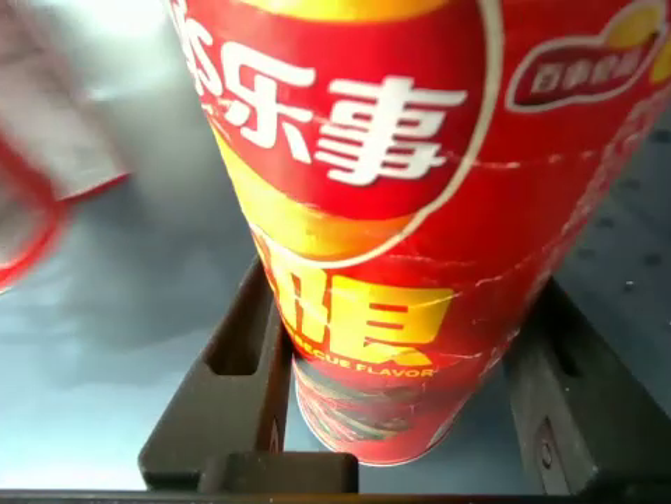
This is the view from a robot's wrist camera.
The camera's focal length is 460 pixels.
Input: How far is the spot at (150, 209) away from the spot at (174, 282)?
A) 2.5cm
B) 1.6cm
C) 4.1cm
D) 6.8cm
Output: D
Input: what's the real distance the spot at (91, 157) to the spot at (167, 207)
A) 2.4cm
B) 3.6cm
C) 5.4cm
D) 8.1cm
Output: C
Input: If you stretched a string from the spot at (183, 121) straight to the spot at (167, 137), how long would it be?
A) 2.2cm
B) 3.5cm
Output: A
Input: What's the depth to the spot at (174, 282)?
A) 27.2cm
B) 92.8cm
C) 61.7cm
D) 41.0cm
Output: A
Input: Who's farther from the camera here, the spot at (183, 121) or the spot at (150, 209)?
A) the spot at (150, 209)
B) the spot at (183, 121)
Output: B
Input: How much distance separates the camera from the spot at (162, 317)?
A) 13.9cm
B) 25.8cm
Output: B
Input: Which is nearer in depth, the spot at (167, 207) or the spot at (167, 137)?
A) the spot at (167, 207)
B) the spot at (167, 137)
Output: A
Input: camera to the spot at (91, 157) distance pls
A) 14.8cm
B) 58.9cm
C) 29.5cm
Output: C
